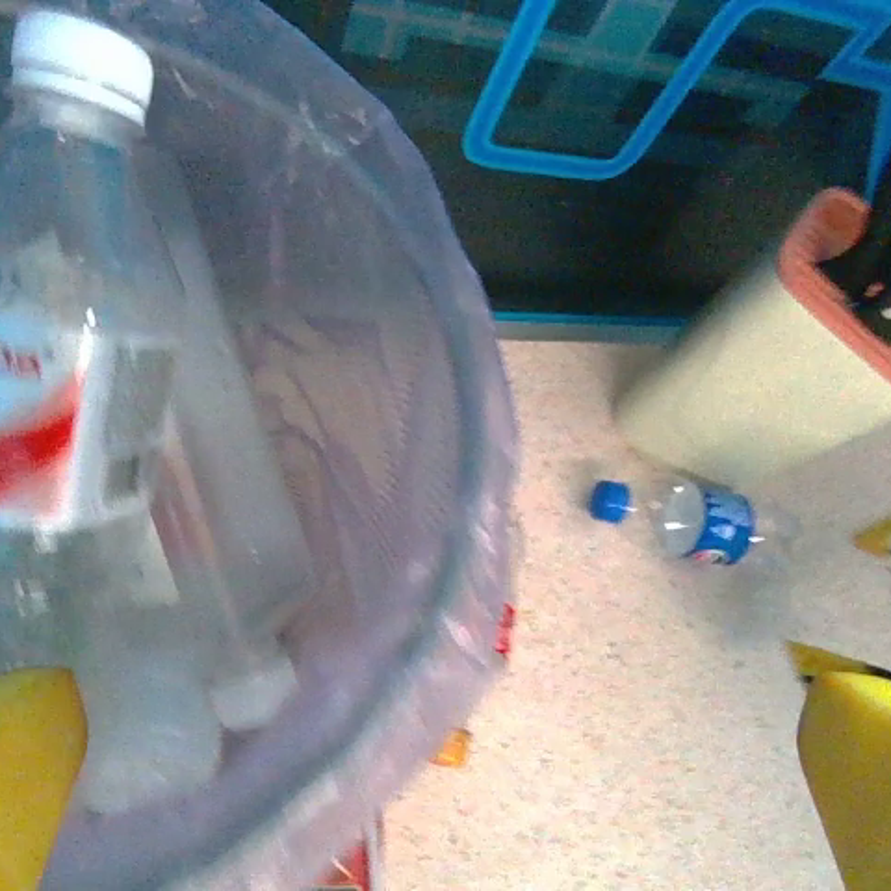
Would panning the wrist camera slightly left bring the white cap at (64, 54) nearer the image centre? -> yes
From the camera's view, is it false that the white cap at (64, 54) is to the right of the gripper? -> yes
